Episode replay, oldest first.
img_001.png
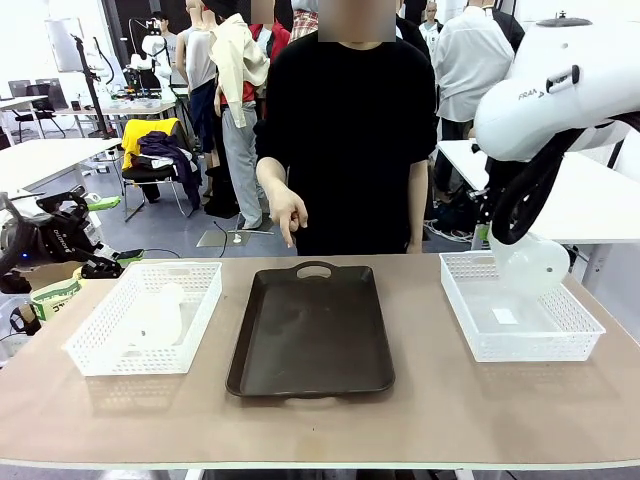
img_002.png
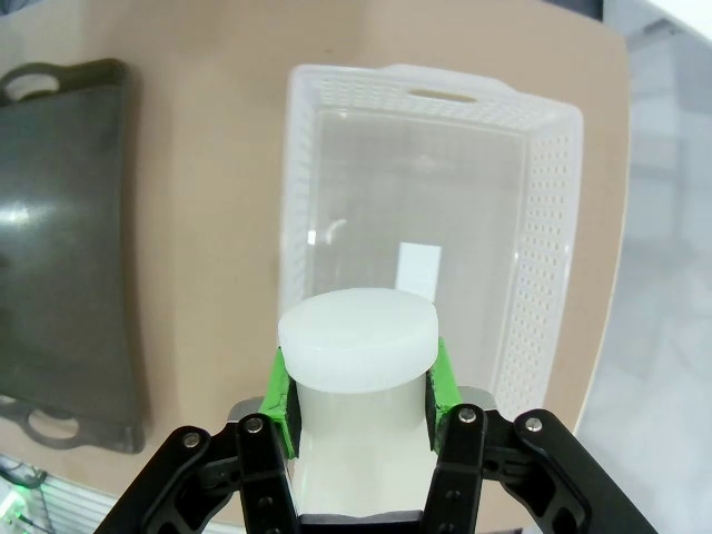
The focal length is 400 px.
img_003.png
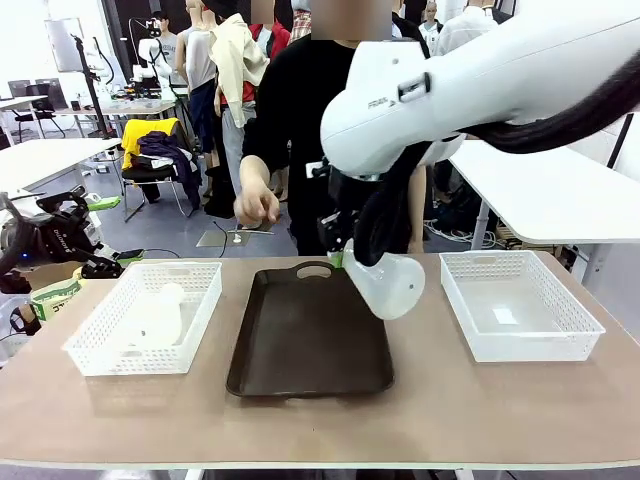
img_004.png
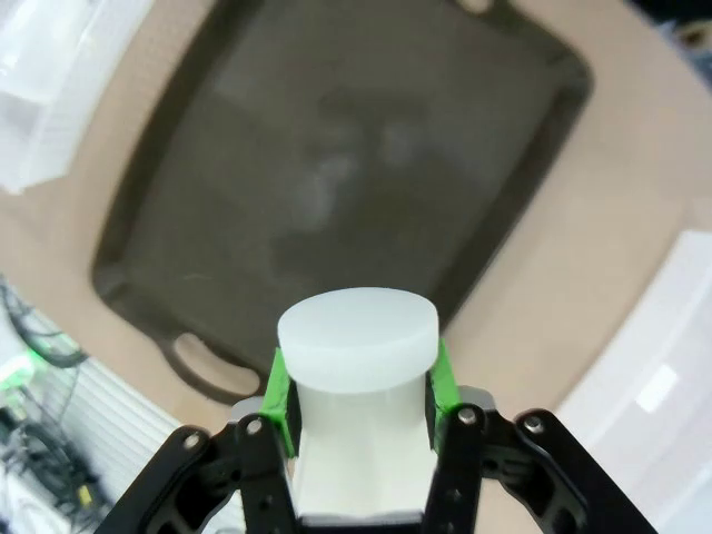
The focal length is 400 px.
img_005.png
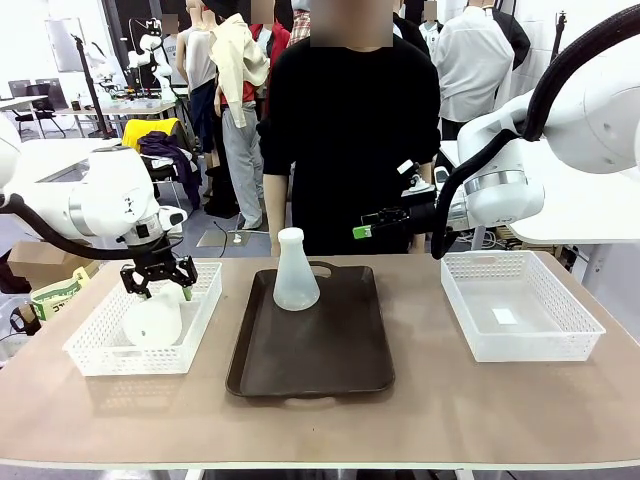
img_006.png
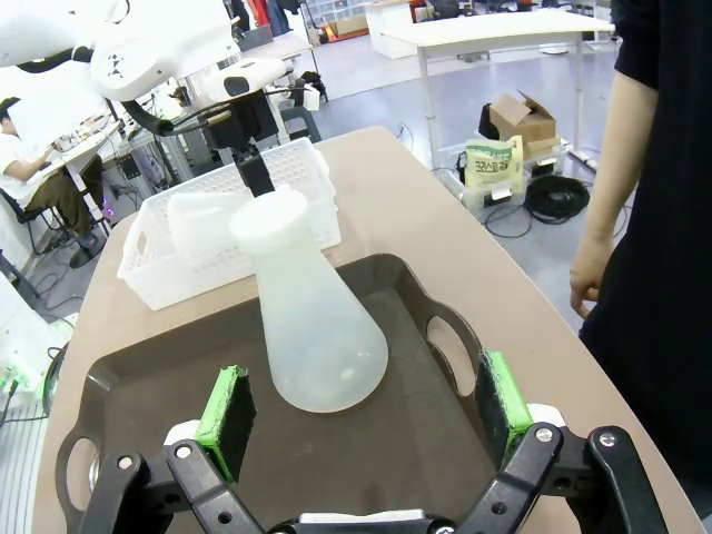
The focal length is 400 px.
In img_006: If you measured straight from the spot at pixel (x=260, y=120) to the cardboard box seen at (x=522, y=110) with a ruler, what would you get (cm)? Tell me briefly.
It comes to 189.3 cm.

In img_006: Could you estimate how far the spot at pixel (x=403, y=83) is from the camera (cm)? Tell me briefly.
Close to 384.4 cm.

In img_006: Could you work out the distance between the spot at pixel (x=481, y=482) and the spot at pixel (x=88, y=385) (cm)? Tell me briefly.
I'd say 41.1 cm.

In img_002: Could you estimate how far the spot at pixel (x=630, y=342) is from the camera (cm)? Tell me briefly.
93.3 cm, roughly.

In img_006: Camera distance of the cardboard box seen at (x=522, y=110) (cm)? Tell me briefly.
Somewhere near 188.6 cm.

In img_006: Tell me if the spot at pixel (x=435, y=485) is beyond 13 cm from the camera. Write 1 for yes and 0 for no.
1

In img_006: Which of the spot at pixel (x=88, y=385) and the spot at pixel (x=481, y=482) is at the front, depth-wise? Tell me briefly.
The spot at pixel (x=481, y=482).

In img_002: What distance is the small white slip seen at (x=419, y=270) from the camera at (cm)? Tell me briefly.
Depth: 34.5 cm.

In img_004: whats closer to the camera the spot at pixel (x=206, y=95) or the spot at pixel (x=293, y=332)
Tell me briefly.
The spot at pixel (x=293, y=332), by the look of it.

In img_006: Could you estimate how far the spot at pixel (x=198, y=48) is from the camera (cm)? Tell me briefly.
Close to 36.1 cm.

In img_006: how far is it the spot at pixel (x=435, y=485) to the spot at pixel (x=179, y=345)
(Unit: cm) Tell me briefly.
Estimated: 29.8 cm.

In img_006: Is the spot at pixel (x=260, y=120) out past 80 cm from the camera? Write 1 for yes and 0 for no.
0

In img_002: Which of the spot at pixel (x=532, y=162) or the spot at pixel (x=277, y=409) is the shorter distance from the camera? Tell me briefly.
Closer: the spot at pixel (x=277, y=409)

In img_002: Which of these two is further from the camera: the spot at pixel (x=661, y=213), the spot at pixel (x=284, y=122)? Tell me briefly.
the spot at pixel (x=661, y=213)

